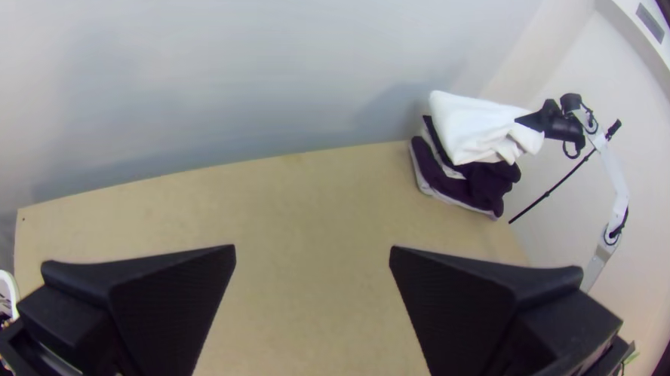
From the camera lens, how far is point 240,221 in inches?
15.60

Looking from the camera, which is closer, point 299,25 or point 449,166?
point 299,25

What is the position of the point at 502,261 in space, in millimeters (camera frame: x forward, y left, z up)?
(597, -471, -203)

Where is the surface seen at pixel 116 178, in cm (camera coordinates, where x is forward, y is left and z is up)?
(45.3, 51.1, 2.1)

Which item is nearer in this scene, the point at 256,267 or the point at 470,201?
the point at 256,267

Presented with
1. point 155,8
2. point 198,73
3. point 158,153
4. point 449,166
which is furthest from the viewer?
point 449,166

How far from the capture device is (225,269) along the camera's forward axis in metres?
0.09

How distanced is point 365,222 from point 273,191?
183 millimetres

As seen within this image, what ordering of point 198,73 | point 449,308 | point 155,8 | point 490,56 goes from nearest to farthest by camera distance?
1. point 449,308
2. point 155,8
3. point 198,73
4. point 490,56

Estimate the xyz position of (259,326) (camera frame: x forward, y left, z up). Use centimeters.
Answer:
(31.4, 10.0, -19.4)

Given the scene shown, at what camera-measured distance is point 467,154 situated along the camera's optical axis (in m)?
0.53

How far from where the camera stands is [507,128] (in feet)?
1.63

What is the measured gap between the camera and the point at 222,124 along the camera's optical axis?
0.52m

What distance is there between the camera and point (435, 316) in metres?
0.07

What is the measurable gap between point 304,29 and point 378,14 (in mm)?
170

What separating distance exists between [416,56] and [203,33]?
537 millimetres

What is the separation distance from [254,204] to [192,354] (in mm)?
375

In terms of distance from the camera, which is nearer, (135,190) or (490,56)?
(135,190)

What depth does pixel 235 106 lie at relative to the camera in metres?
0.50

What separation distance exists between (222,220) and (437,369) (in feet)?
1.26

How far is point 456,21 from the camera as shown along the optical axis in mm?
559

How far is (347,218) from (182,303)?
0.43 meters

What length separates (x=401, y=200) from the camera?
0.57 metres
